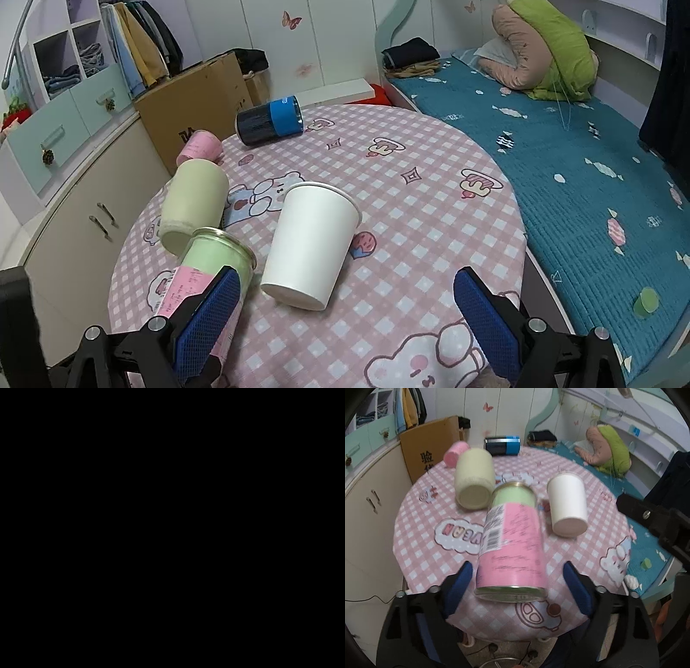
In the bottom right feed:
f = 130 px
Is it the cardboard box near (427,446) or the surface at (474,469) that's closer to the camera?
The surface at (474,469)
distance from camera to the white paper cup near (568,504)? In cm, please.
17.1 cm
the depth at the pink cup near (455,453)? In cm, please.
28.4 cm
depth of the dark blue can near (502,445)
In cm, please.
34.4 cm
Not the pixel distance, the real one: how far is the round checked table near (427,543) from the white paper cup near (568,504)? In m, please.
0.216 m
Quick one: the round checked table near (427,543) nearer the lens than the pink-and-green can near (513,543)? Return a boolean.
False
